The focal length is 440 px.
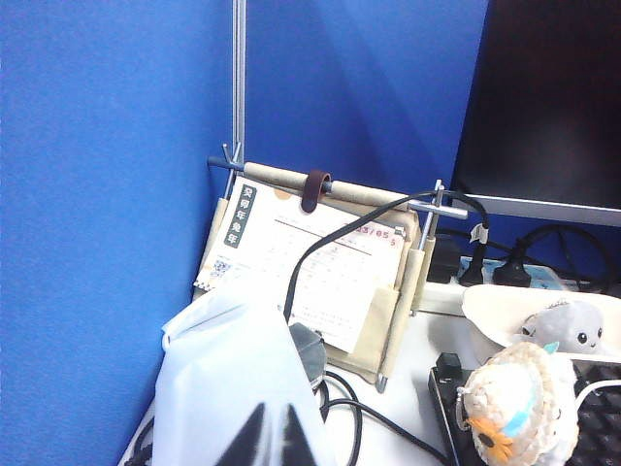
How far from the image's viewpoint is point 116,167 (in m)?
0.251

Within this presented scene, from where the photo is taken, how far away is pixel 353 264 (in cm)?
37.6

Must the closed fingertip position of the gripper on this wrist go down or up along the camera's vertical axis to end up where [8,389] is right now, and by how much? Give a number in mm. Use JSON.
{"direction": "down", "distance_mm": 24}

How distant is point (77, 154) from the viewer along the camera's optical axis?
0.211 meters

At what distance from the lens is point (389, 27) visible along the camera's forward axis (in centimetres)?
48.8

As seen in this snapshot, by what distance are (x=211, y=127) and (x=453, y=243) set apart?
28.2 cm

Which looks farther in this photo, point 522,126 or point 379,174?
point 379,174

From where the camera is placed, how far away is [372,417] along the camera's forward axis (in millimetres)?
341

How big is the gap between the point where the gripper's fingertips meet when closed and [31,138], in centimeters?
15.5

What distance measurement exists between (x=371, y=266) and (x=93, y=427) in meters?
0.226

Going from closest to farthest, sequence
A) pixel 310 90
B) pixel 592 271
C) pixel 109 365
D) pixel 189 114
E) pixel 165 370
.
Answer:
pixel 109 365, pixel 165 370, pixel 189 114, pixel 310 90, pixel 592 271

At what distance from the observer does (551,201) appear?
0.398 m

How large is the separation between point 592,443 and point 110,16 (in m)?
0.386

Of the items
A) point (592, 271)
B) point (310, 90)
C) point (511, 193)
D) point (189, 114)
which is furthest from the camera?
point (592, 271)

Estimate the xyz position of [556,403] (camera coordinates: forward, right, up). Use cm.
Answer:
(24.9, 13.4, -9.5)

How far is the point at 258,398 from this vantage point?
0.265m

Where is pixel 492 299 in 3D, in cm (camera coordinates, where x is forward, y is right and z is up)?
(44.8, 17.6, -6.6)

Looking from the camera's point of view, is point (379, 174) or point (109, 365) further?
point (379, 174)

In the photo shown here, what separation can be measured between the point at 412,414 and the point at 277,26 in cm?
42.2

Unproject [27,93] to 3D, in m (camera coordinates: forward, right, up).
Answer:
(0.173, -0.114, 0.055)

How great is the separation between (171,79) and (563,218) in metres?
0.354

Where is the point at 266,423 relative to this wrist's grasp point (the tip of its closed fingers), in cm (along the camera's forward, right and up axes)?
(14.8, -2.0, -6.6)

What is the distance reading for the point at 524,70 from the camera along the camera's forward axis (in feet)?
1.182

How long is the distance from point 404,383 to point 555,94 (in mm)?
272

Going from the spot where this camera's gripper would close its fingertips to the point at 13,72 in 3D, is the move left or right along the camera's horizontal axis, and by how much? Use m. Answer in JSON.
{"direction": "left", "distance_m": 0.105}

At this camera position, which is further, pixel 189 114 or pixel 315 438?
pixel 189 114

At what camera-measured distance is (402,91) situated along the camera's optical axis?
0.514m
